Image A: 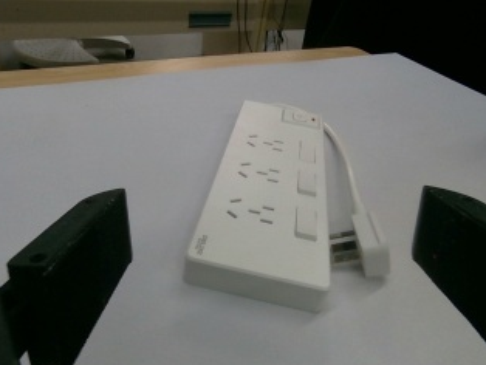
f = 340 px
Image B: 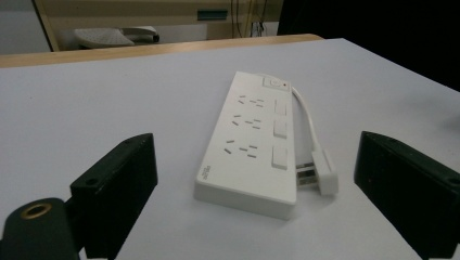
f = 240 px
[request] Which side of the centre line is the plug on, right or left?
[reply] right
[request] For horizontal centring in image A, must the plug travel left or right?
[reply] left
